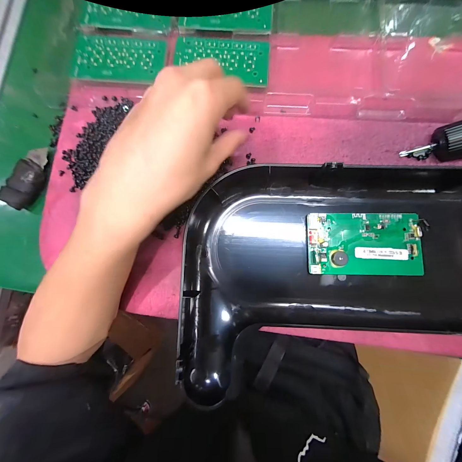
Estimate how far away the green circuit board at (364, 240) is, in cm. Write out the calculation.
Edge pixels: (307, 244), (421, 244)
Physical size ≈ 11.2 cm
Size in pixels = 421 - 307 = 114 px
Focal length ≈ 220 px
Depth = focal length * physical size / size in pixels = 220 * 11.2 / 114 = 21.6 cm
